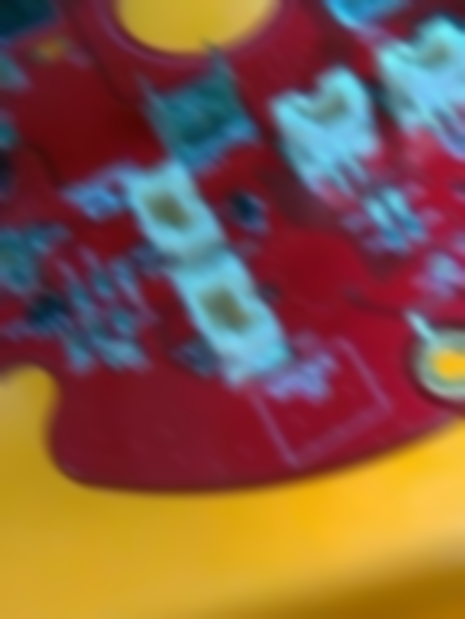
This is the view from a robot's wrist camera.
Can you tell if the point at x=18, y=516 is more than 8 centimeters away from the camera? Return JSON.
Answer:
{"result": true}
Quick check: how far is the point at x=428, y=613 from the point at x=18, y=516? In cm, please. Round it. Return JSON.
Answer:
{"result_cm": 8}
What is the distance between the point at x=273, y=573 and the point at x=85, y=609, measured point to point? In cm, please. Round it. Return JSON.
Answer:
{"result_cm": 4}
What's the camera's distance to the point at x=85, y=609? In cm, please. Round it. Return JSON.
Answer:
{"result_cm": 18}
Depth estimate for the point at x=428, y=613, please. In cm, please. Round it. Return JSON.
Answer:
{"result_cm": 16}
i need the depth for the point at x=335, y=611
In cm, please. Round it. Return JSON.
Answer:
{"result_cm": 17}
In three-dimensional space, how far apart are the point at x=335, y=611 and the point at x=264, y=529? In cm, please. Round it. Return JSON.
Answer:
{"result_cm": 2}
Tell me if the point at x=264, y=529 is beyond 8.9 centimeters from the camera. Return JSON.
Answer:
{"result": true}
